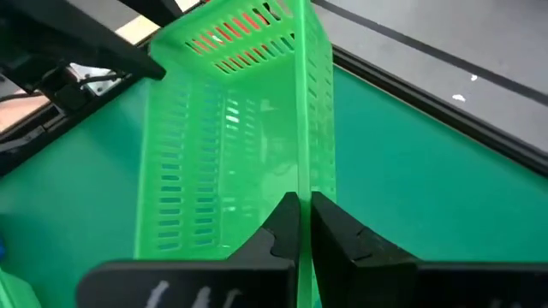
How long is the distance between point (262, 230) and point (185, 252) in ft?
0.432

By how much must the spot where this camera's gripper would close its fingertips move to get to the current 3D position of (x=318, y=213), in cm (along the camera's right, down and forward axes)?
(0.3, -0.1, -2.5)

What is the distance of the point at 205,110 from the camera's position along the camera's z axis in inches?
8.21

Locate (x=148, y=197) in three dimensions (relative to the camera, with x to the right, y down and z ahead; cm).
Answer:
(-7.7, 2.5, 16.9)

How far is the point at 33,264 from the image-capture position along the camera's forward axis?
0.371m

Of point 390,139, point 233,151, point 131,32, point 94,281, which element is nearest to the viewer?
point 94,281

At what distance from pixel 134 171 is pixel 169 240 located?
294 millimetres

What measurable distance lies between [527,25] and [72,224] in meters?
2.270

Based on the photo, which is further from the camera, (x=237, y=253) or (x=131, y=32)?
(x=131, y=32)

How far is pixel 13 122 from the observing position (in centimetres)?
49.5

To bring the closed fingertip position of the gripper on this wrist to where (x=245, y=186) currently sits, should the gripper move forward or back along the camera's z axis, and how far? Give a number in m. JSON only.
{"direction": "forward", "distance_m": 0.089}

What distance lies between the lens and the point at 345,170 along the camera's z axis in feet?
1.305

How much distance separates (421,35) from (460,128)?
157.5 cm

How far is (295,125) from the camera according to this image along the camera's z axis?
0.185m

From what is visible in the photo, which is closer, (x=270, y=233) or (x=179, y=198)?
(x=270, y=233)

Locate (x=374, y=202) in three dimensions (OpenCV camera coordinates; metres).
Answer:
(0.134, 0.062, 0.370)

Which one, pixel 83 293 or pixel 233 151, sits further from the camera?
pixel 233 151

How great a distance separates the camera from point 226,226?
0.200 meters

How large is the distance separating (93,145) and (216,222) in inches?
14.89

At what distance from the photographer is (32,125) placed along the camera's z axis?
1.585 ft

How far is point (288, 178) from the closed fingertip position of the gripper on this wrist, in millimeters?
73

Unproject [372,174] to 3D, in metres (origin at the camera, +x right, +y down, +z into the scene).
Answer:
(0.138, 0.026, 0.391)

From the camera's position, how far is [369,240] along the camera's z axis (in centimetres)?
6.6

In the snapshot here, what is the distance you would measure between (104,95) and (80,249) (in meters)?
0.273

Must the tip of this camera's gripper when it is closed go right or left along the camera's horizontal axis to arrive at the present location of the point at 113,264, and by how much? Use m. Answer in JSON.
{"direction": "left", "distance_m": 0.031}

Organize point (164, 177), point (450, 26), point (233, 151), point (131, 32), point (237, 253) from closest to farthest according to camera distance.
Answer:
point (237, 253), point (164, 177), point (233, 151), point (131, 32), point (450, 26)

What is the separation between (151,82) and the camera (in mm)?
180
